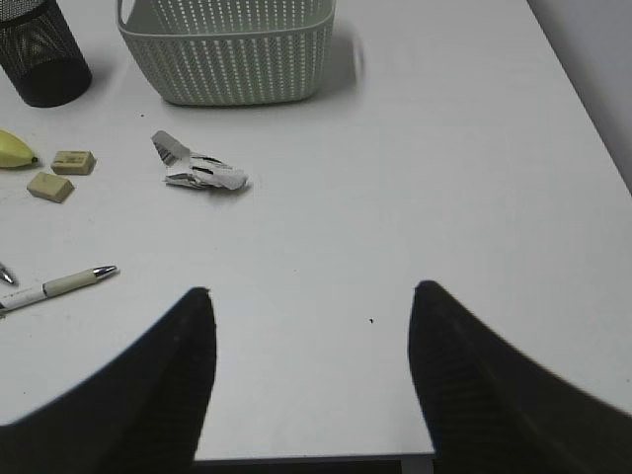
### Given the spot at pixel <101, 121> and the waste paper near <198, 168>, return the one farther from the camera.
The spot at pixel <101, 121>.

### Given the spot at pixel <19, 305> and the spot at pixel <459, 402>, return the one farther from the camera.
The spot at pixel <19, 305>.

### Given the spot at pixel <466, 312> and the spot at pixel <43, 29>, return the one farther from the camera.
The spot at pixel <43, 29>.

### Given the spot at pixel <122, 88> and the spot at pixel <28, 226>, return the one farther from the camera.
The spot at pixel <122, 88>.

